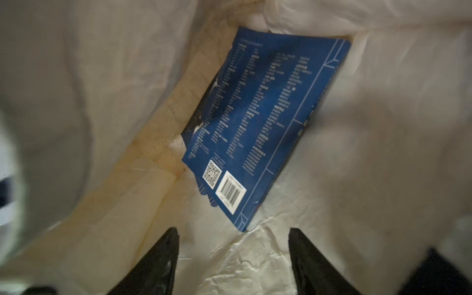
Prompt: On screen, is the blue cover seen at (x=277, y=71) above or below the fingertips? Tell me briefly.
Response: In the camera image, the blue cover seen at (x=277, y=71) is above the fingertips.

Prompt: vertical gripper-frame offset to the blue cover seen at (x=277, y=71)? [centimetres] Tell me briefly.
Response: About 7.5 cm up.

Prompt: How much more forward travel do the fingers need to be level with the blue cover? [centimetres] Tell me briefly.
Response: About 11.7 cm.

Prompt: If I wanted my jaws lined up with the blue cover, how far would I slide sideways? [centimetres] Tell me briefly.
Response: Something like 4.3 cm to the right.

